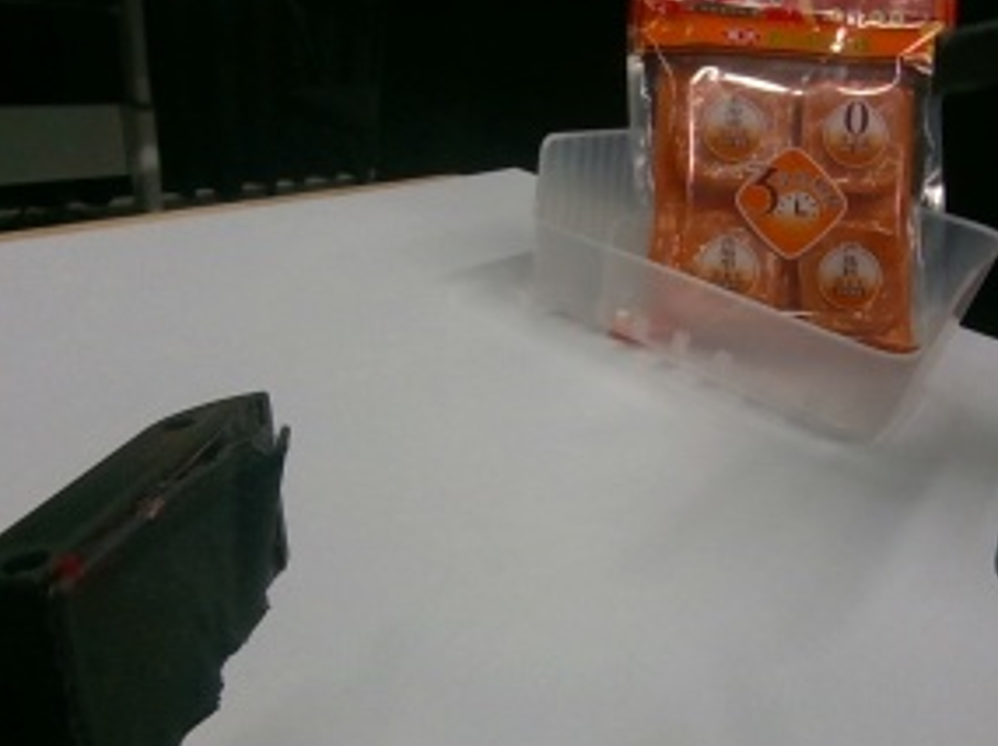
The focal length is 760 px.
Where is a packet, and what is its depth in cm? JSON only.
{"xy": [786, 110], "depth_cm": 41.7}
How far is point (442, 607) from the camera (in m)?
0.234
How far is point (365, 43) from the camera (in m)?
2.278
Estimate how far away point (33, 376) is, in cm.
30.2
